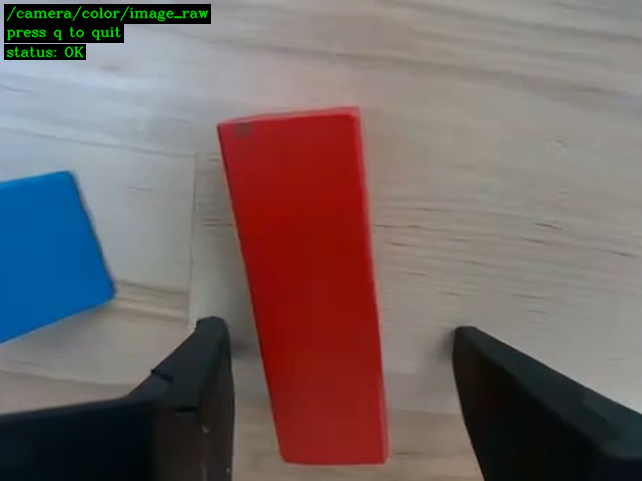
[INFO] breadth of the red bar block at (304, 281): 0.9 in
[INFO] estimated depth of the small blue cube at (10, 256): 3.6 in
